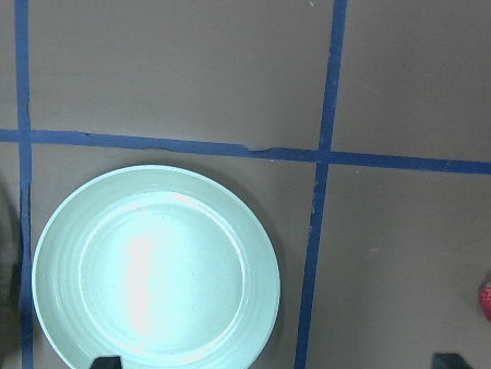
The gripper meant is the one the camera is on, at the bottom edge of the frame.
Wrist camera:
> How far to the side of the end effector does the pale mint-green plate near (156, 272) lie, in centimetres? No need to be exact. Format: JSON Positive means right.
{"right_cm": -9}
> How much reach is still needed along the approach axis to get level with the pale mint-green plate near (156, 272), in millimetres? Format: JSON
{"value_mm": 259}
